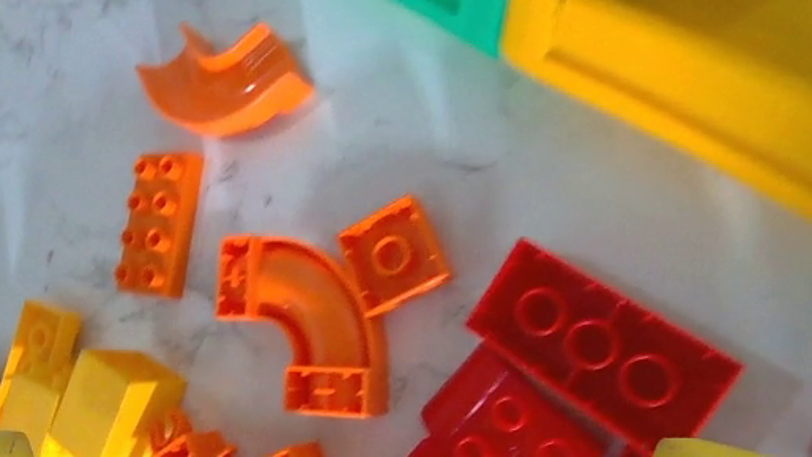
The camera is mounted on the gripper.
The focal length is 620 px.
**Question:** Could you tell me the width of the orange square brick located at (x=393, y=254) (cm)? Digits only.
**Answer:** 3.2

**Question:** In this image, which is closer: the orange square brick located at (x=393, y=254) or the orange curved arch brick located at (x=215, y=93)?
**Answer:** orange square brick

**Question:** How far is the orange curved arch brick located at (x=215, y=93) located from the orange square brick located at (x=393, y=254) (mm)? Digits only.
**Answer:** 109

